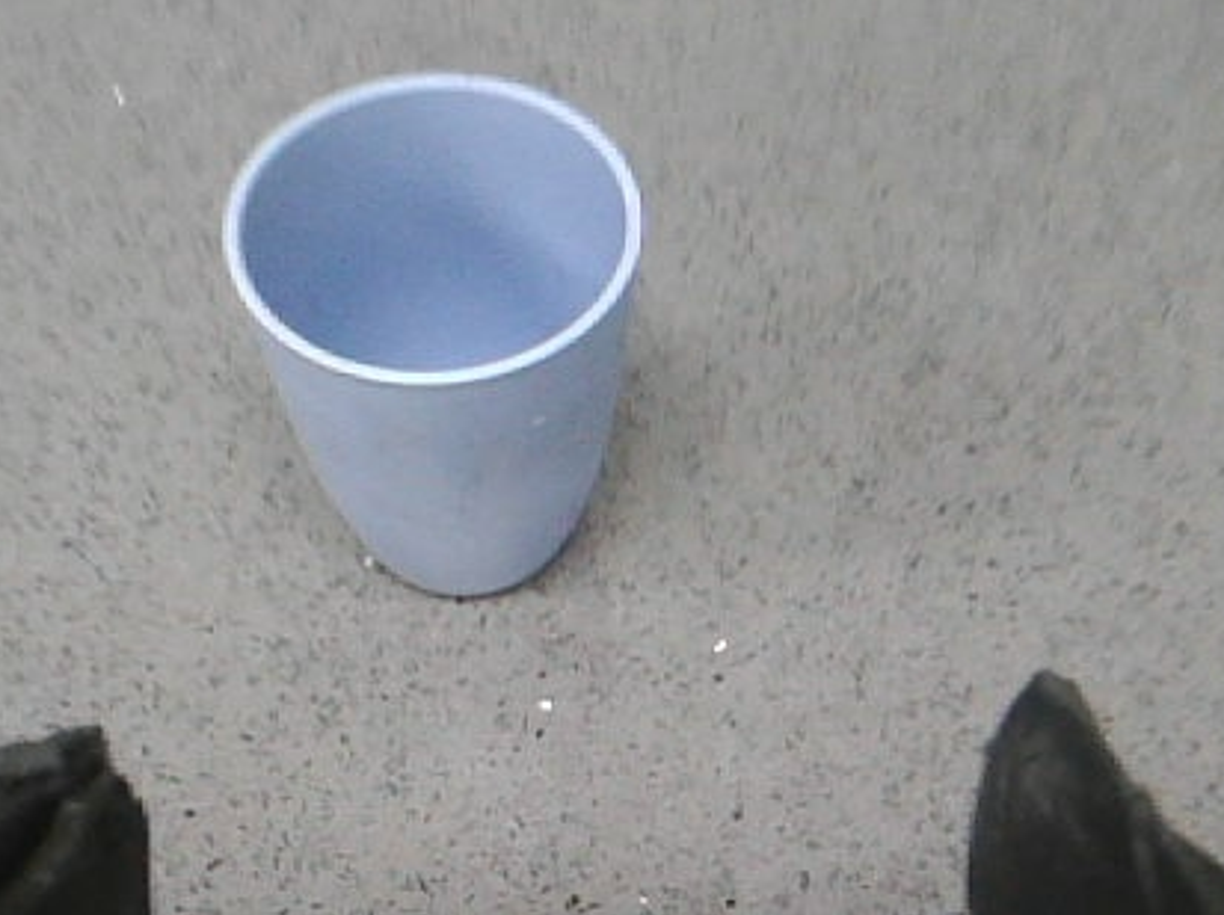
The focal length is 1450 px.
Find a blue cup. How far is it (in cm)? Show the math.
Position in the image: (431, 232)
Edge pixels: (375, 85), (562, 546)
Apparent span = sqrt((562 - 375)^2 + (546 - 85)^2) = 497 px
Actual span ≈ 10.9 cm
Depth = focal length * actual span / apparent span = 1450 * 10.9 / 497 = 31.8 cm
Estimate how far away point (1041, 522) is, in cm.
36.2
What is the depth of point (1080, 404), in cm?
38.1
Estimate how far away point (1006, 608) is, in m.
0.35
